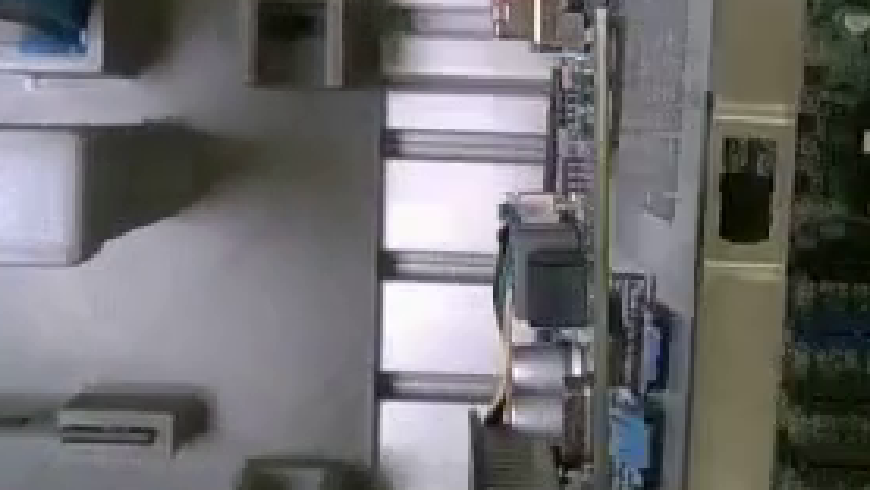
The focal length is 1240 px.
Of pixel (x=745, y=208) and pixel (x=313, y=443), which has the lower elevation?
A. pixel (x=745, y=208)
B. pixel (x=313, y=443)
B
